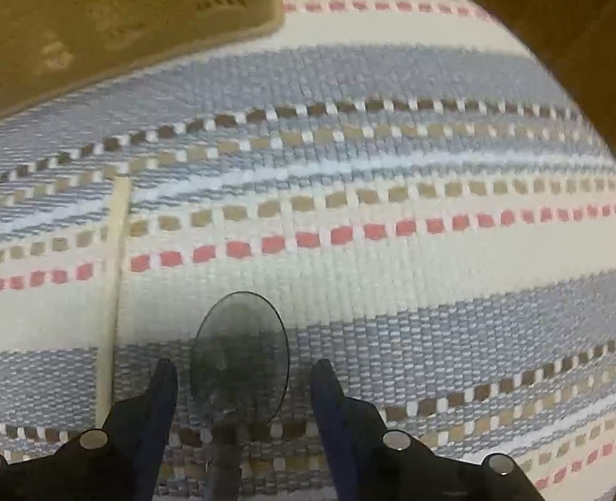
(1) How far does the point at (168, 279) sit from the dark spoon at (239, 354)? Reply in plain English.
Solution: Somewhere around 36 mm.
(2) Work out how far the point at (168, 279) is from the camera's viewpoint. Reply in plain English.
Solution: Its depth is about 121 mm.
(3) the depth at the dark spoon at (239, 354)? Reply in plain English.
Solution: The camera is 118 mm from the dark spoon at (239, 354).
